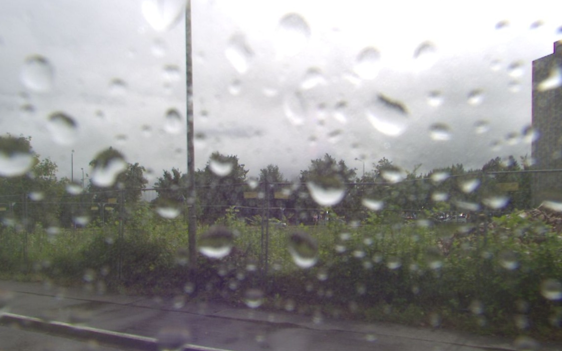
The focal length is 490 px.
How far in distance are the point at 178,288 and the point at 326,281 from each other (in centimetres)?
303

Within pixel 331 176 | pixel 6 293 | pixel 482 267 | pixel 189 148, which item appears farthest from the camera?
pixel 331 176

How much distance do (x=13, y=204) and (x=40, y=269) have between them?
39.0ft

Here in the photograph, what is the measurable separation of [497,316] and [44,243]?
1031 cm

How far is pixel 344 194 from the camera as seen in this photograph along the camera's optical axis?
70769mm

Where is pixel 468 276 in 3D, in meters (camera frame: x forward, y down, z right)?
(7.12, 1.40, 2.68)

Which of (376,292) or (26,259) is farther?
(26,259)

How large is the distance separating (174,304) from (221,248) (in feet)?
5.21

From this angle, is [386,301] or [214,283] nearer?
[386,301]

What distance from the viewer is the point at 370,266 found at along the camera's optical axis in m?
7.59

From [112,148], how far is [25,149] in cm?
4067

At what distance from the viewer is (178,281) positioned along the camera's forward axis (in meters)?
9.21

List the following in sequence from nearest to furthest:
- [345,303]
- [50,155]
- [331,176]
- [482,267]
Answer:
[482,267] < [345,303] < [50,155] < [331,176]

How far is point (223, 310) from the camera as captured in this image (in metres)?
7.84

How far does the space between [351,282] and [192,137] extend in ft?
12.0

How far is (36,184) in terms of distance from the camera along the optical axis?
22676 millimetres

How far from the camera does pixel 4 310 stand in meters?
7.61

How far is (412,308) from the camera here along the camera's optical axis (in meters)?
6.83

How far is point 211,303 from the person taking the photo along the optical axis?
8.26 meters

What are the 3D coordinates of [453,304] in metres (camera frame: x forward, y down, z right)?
(6.52, 1.65, 2.27)

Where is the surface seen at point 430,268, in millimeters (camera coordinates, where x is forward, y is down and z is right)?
(7477, 1358, 2245)

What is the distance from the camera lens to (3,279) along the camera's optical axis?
11.1 m

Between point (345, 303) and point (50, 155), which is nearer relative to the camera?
point (345, 303)
